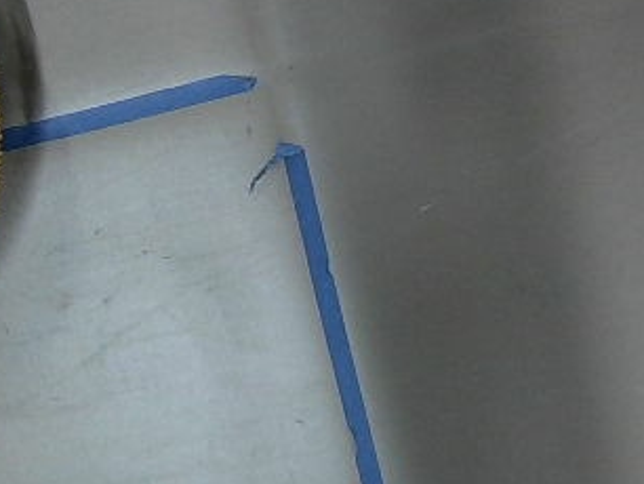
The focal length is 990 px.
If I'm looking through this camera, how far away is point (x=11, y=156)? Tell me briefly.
Its depth is about 434 mm.

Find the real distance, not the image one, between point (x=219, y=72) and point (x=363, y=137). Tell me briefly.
Around 69 mm, point to point.

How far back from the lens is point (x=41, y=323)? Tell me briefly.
I'd estimate 450 mm.

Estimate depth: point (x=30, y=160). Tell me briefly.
435 mm, roughly.

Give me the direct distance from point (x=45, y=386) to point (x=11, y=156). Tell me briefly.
Close to 108 mm.

